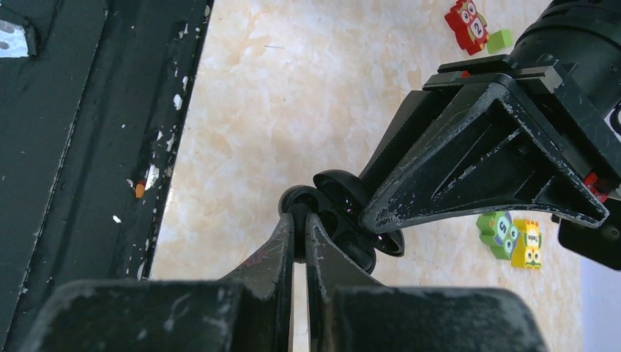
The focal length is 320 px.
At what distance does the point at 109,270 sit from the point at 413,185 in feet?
0.65

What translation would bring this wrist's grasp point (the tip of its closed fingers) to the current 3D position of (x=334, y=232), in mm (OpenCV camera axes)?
(16, 7, 11)

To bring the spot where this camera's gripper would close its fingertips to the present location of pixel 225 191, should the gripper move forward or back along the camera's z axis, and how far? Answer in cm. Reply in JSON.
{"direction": "forward", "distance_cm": 10.5}

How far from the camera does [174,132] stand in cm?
23.8

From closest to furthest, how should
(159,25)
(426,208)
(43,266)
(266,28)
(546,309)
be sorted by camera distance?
1. (426,208)
2. (43,266)
3. (159,25)
4. (266,28)
5. (546,309)

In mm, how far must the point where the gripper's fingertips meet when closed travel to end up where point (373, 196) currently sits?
36

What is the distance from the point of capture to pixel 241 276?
0.08m

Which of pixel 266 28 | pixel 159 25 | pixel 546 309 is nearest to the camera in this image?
pixel 159 25

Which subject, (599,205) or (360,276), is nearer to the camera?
(360,276)

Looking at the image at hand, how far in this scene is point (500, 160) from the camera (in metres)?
0.15

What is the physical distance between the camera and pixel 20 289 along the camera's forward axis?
181mm

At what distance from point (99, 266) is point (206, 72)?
16.0 centimetres

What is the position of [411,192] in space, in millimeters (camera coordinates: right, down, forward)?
(47, 7, 148)

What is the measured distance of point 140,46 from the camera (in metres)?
0.23

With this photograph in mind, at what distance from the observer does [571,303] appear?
1.764 feet

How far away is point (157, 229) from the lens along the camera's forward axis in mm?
226

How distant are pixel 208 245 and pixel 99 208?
77mm

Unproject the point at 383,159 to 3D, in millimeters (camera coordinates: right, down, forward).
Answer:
(39, -10, 172)

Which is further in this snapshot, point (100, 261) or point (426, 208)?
point (100, 261)

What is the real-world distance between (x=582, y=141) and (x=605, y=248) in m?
0.09

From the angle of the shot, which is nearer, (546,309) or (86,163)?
(86,163)

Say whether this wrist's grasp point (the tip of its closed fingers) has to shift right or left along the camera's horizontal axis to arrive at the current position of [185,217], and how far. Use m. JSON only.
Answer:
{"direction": "left", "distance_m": 0.090}

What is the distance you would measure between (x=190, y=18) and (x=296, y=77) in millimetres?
100

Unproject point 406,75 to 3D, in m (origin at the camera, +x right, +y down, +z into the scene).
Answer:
(0.115, -0.122, 0.378)

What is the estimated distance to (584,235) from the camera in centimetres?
19.4

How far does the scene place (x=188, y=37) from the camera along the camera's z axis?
24.9 cm

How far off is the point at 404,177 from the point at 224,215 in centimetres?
15.8
